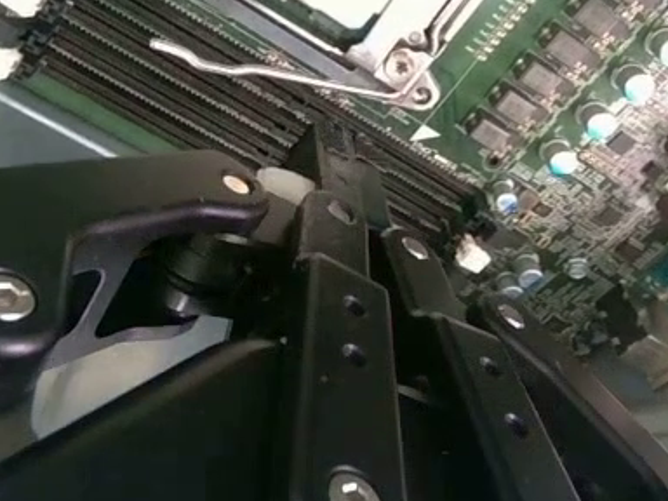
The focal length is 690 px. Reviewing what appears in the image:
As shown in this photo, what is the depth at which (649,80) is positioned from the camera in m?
0.187

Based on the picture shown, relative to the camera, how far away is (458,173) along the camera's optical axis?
0.215 m

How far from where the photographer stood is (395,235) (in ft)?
0.419

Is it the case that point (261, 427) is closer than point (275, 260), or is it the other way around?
point (261, 427)

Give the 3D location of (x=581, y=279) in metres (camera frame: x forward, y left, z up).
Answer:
(0.241, -0.083, -0.009)

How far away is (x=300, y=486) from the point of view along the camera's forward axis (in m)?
0.063

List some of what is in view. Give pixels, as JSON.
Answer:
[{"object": "thin wire locking lever", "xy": [256, 68]}]

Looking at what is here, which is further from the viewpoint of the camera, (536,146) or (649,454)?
(536,146)

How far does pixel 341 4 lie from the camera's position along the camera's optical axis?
0.573 ft

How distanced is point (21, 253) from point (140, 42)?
128mm

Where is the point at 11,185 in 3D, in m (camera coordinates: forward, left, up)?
(0.082, 0.040, 0.008)

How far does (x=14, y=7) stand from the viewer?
163 millimetres

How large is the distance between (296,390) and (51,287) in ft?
0.093

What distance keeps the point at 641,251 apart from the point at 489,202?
56 mm

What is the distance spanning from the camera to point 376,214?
0.132 m

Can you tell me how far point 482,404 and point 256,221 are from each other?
0.044 metres

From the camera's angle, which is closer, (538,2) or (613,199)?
(538,2)

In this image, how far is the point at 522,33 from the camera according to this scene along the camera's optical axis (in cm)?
18.7
